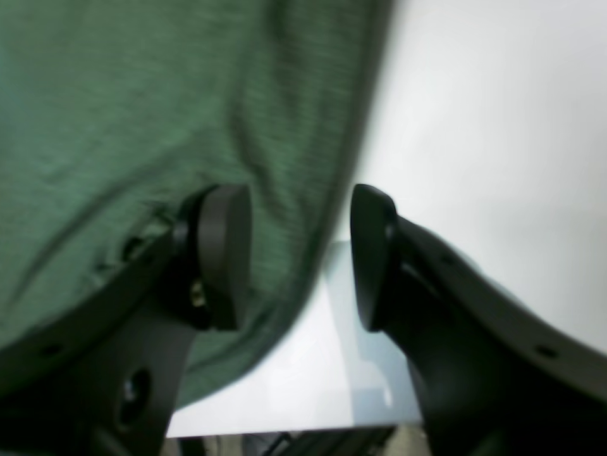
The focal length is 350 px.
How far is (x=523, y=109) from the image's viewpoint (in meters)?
0.118

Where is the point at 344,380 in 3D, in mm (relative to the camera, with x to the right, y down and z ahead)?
(19, 69, 155)

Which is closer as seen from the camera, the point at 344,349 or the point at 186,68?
the point at 344,349

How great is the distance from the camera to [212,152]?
203 mm

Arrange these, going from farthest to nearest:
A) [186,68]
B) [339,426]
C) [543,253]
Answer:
[186,68] > [339,426] > [543,253]

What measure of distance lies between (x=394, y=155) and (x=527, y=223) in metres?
0.055

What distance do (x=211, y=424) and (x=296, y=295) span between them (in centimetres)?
10.2

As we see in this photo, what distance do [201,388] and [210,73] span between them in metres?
0.185

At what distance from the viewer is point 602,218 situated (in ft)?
0.344

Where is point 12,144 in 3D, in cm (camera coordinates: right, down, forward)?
(-31.8, -9.2, 38.4)

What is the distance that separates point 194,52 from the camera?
0.717ft

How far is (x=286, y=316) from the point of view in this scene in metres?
0.172

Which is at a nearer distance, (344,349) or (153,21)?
(344,349)

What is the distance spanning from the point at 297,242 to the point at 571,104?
0.117 metres

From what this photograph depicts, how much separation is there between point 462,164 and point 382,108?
0.137 feet

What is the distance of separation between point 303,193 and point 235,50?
0.097 metres

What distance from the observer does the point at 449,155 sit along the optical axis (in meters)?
0.131

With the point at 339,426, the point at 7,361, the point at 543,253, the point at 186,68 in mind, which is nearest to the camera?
the point at 7,361

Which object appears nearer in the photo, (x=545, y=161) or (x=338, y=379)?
(x=545, y=161)

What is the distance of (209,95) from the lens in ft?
0.680

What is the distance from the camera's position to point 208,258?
84 mm

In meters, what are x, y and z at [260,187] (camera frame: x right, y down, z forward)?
(-0.022, -0.021, 0.178)

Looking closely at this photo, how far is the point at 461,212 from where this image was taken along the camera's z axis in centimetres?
12.9
